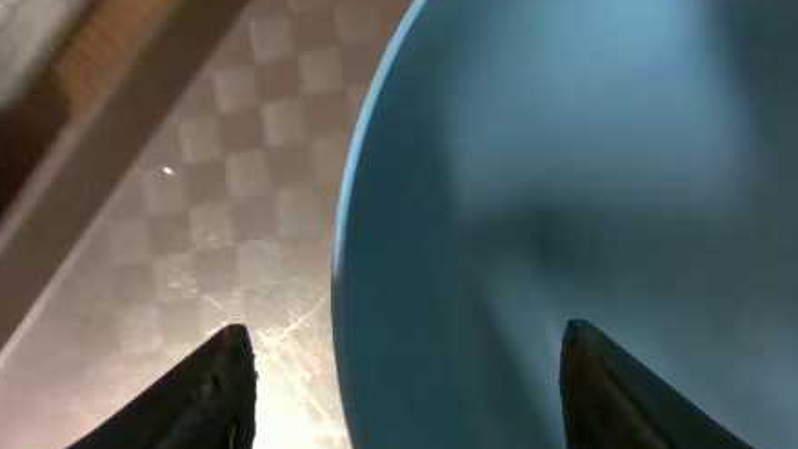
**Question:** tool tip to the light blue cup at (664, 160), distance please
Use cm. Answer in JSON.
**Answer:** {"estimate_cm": 9.4}

